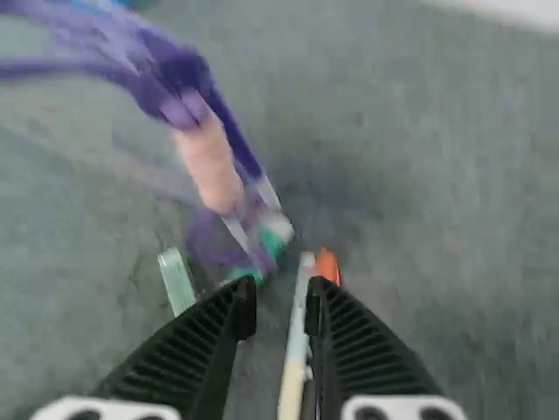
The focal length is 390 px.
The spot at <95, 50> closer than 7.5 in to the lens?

yep

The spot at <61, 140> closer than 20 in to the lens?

yep

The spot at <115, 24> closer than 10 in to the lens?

yep

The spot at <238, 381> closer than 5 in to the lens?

nope

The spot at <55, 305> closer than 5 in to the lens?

nope

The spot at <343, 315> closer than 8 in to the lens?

yep

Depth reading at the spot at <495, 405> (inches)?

~8.9 in

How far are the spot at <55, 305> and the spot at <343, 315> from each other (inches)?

~9.6 in

